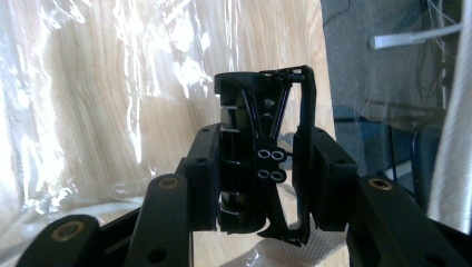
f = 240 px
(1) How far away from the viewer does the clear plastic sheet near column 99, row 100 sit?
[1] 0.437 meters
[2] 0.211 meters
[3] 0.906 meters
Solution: 2
